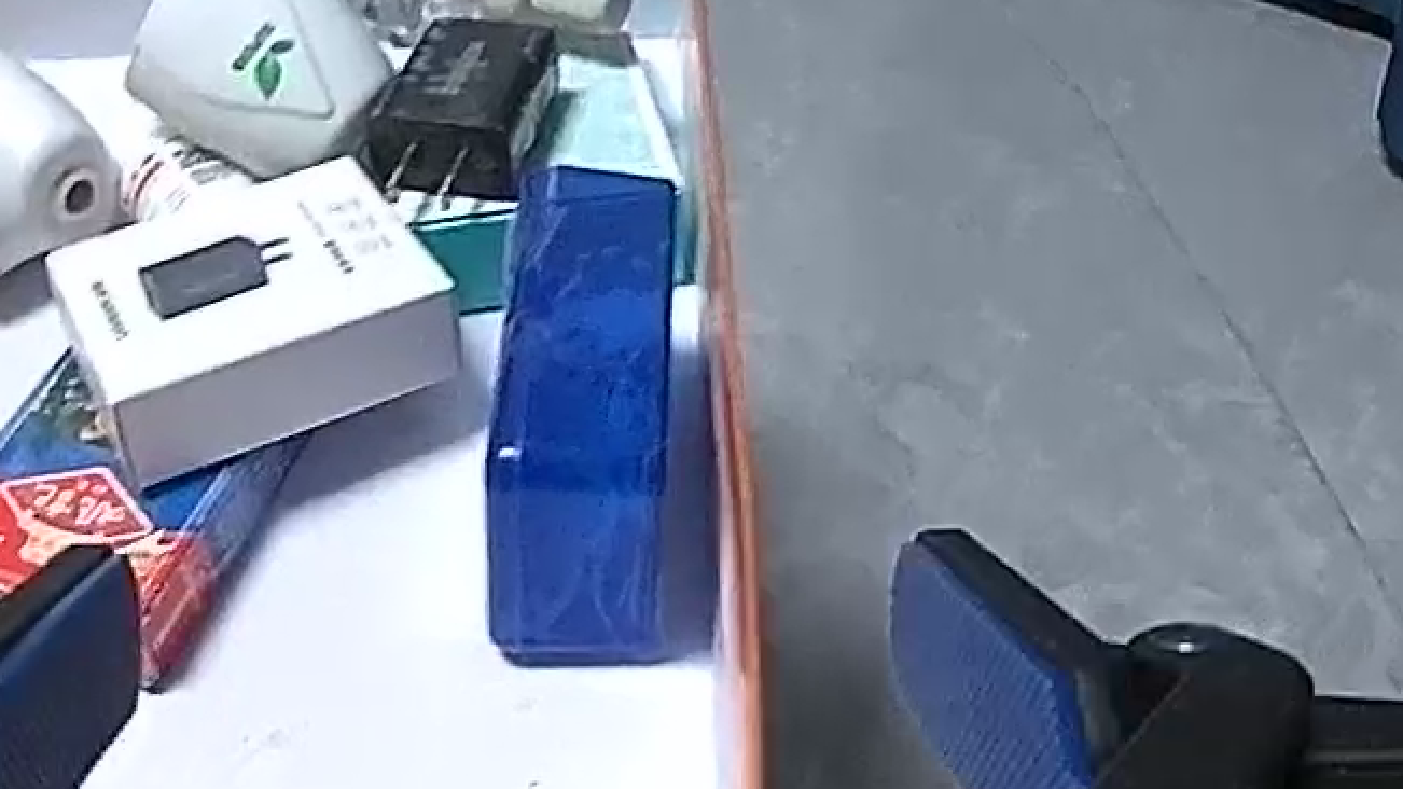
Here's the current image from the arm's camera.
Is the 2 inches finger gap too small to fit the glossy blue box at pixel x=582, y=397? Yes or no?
No.

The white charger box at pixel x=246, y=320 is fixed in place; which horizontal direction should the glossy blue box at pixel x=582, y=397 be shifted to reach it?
Left.

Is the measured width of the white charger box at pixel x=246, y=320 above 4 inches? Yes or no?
No.

